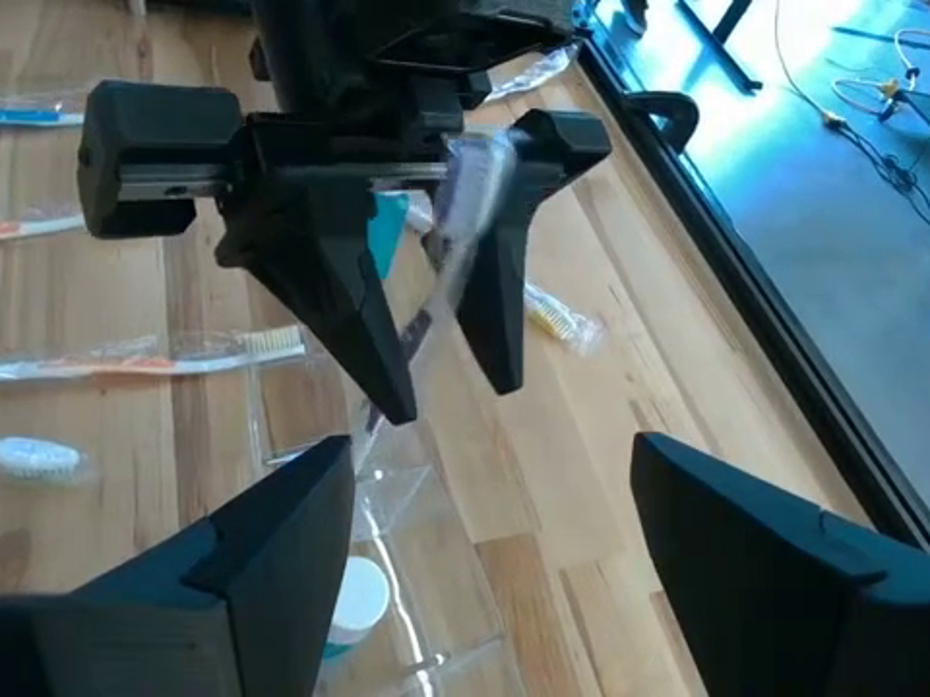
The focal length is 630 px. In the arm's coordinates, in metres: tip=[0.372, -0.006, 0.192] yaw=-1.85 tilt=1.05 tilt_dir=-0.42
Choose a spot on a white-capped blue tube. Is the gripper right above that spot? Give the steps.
White-capped blue tube: at (355, 593)
Where the gripper would land: (354, 684)
Gap right in the image: about -0.013 m
Gap up in the image: about 0.008 m
Image right, in the arm's axes = (cos(yaw), sin(yaw)) = (cos(-1.85), sin(-1.85)) = (-0.276, -0.961)
Image up, in the arm's axes = (-sin(yaw), cos(yaw)) = (0.961, -0.276)
Move = gap right * image right + gap up * image up = -0.013 * (-0.276, -0.961) + 0.008 * (0.961, -0.276) = (0.011, 0.010) m
New position = tip + move = (0.372, -0.006) + (0.011, 0.010) = (0.383, 0.004) m
Length of the move = sqrt(0.011^2 + 0.010^2) = 0.015 m
Lined up (within 0.02 m)? 0.015 < 0.02, so yes
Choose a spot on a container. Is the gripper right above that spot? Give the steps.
Container: at (394, 523)
Where the gripper would land: (354, 684)
Gap right in the image: about 0.013 m
Gap up in the image: about 0.072 m
Image right, in the arm's axes = (cos(yaw), sin(yaw)) = (cos(-1.85), sin(-1.85)) = (-0.276, -0.961)
Image up, in the arm's axes = (-sin(yaw), cos(yaw)) = (0.961, -0.276)
Move = gap right * image right + gap up * image up = 0.013 * (-0.276, -0.961) + 0.072 * (0.961, -0.276) = (0.066, -0.032) m
New position = tip + move = (0.372, -0.006) + (0.066, -0.032) = (0.438, -0.038) m
Length of the move = sqrt(0.066^2 + (-0.032)^2) = 0.073 m
Lined up (within 0.02 m)? 0.073 >= 0.02, so no
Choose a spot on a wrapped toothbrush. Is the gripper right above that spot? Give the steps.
Wrapped toothbrush: at (456, 229)
Where the gripper would land: (354, 684)
Gap right in the image: about 0.005 m
Gap up in the image: about 0.116 m
Image right, in the arm's axes = (cos(yaw), sin(yaw)) = (cos(-1.85), sin(-1.85)) = (-0.276, -0.961)
Image up, in the arm's axes = (-sin(yaw), cos(yaw)) = (0.961, -0.276)
Move = gap right * image right + gap up * image up = 0.005 * (-0.276, -0.961) + 0.116 * (0.961, -0.276) = (0.110, -0.037) m
New position = tip + move = (0.372, -0.006) + (0.110, -0.037) = (0.482, -0.043) m
Length of the move = sqrt(0.110^2 + (-0.037)^2) = 0.116 m
Lined up (within 0.02 m)? 0.116 >= 0.02, so no
